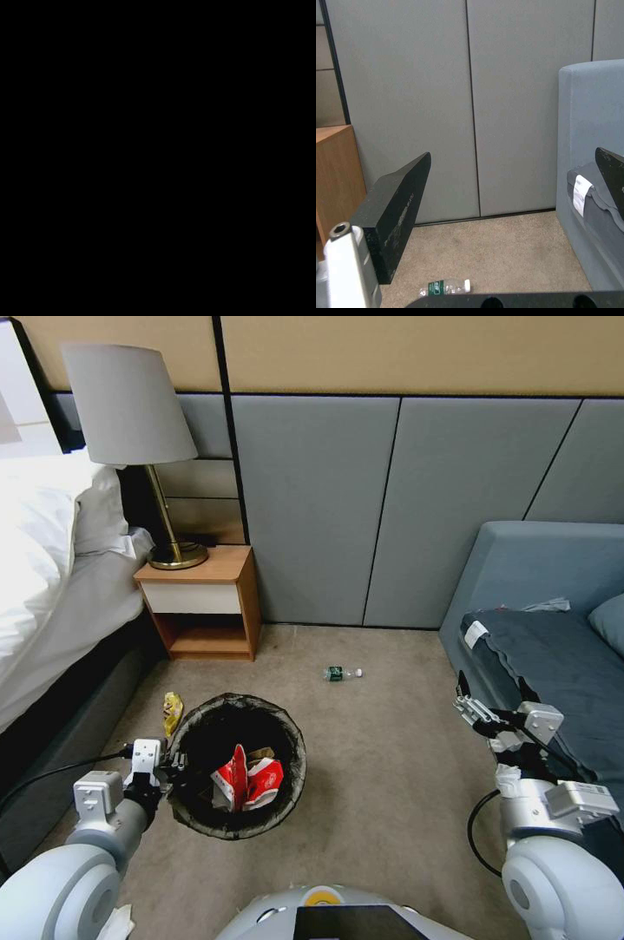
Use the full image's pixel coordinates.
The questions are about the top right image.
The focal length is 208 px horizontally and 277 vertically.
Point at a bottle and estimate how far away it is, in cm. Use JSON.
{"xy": [445, 286], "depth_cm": 69.5}
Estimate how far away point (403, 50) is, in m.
0.742
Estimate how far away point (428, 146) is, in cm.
86.8
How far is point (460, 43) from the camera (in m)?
0.758
